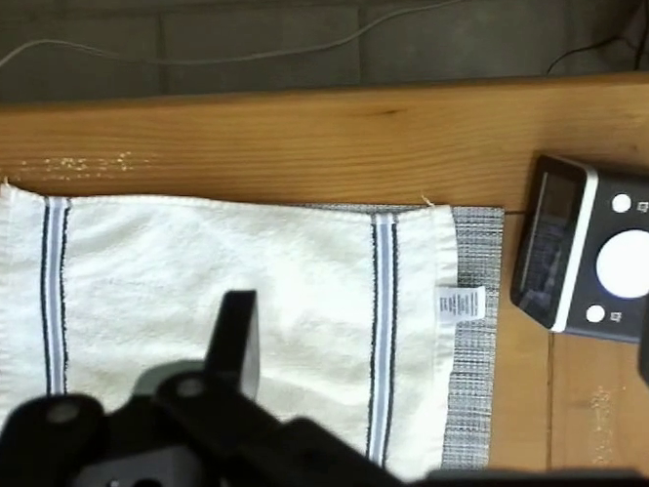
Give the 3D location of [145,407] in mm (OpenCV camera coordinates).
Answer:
(-29, 27, 117)

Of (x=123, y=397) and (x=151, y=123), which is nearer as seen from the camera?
(x=151, y=123)

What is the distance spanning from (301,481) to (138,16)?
1.099 m

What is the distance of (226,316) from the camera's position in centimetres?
14.3

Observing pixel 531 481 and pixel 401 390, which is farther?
pixel 401 390

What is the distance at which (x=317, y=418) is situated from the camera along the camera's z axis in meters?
0.507

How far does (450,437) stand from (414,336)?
0.270ft

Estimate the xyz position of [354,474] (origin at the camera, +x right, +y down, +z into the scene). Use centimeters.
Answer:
(0.4, 2.8, 8.8)

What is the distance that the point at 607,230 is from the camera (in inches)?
16.01

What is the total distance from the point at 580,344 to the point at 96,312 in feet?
1.103

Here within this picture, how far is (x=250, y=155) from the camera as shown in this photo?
475 millimetres

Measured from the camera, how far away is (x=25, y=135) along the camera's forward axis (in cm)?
48.1

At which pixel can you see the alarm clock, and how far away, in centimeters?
[601, 228], 40.6 centimeters

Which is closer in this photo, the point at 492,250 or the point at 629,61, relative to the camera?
the point at 492,250

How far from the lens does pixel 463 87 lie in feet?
1.493

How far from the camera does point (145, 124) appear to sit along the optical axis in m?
0.474

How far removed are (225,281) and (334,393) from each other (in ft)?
0.360

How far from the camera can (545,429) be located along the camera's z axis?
1.686 ft
